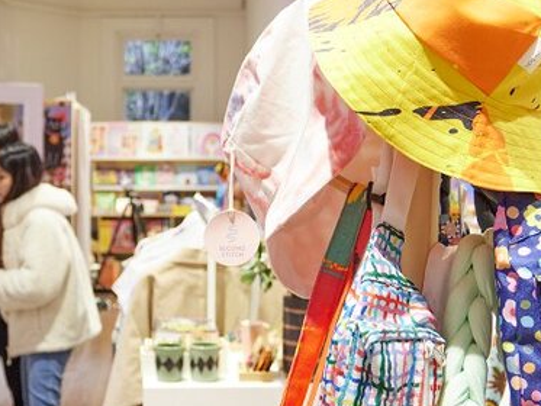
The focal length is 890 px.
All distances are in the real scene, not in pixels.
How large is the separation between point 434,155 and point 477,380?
0.22 m

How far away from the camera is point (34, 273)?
314cm

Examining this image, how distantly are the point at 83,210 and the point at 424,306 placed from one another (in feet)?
29.1

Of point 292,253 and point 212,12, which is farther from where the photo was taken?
point 212,12

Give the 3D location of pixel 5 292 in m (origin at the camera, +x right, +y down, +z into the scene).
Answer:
(-0.96, 0.32, 3.13)

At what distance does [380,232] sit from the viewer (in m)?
0.90

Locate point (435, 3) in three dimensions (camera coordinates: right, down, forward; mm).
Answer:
(149, -182, 856)

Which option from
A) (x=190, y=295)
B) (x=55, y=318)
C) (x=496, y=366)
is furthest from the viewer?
(x=55, y=318)

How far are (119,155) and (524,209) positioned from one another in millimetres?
9522

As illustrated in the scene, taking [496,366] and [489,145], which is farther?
[496,366]

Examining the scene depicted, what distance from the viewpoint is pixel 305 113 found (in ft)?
3.53

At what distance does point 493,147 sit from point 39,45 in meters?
10.2

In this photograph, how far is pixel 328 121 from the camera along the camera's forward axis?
3.27 ft

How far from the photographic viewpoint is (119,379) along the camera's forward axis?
266 cm

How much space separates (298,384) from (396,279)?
194 mm

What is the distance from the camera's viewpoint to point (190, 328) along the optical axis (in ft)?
7.71

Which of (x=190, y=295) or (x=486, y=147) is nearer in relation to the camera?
(x=486, y=147)

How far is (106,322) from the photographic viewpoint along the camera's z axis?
28.7 ft

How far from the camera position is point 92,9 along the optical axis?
11020 mm

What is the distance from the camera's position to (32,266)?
3151 mm

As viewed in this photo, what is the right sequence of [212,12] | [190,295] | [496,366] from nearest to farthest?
[496,366] < [190,295] < [212,12]

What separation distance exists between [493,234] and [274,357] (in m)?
1.46

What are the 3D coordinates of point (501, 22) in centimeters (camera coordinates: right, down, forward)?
(20, -16, 84)
